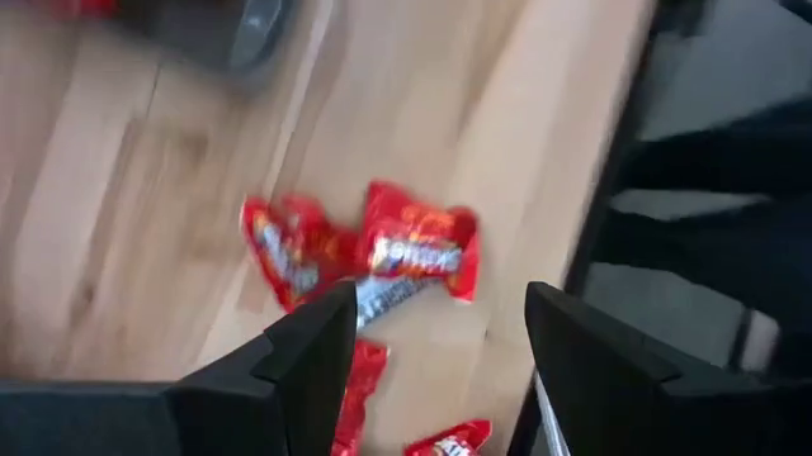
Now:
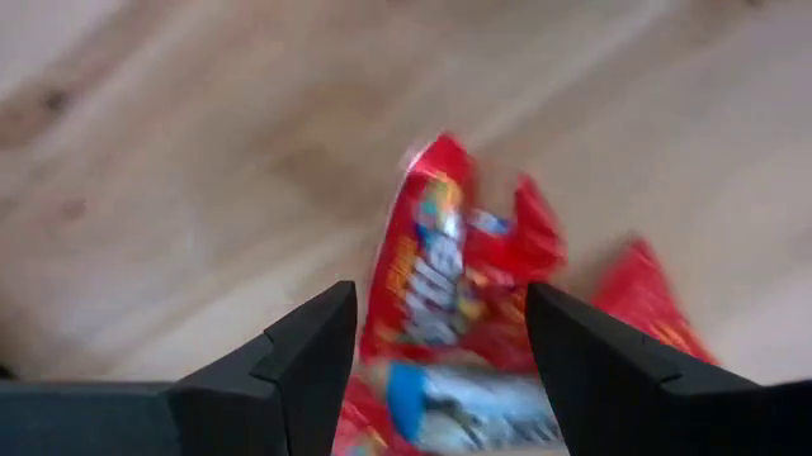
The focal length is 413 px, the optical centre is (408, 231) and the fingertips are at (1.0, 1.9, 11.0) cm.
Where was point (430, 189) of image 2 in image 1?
[255, 223]
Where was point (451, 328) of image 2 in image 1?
[309, 273]
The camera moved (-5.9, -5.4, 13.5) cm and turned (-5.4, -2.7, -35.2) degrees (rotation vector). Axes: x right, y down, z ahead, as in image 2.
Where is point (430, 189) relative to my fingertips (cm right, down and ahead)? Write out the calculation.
Match in image 1: (255, 223)
Lens distortion: small
Without the rotation = (255, 223) rotated by (5.4, 2.7, 35.2) degrees = (317, 105)
Disparity in x = 317 - 430 = -113 px
Pixels from centre = 317 - 408 = -91 px
Depth = (focal length * move right - pixels from centre * move ahead) / disparity = (413 * (-5.9) - (-91) * 13.5) / (-113) = (-2436.7 - (-1228.5)) / (-113) = -1208.2 / (-113) = 10.7 cm
Right of the camera = (x - centre x) * depth / focal length = (430 - 408) * 10.7 / 413 = 0.6 cm
Down from the camera = (y - centre y) * depth / focal length = (189 - 231) * 10.7 / 413 = -1.1 cm
Offset = (right, down, depth) - fingertips = (0.6, -1.1, 10.7) - (1.0, 1.9, 11.0) = (-0.4, -3.0, -0.3) cm
Between the fingers? no
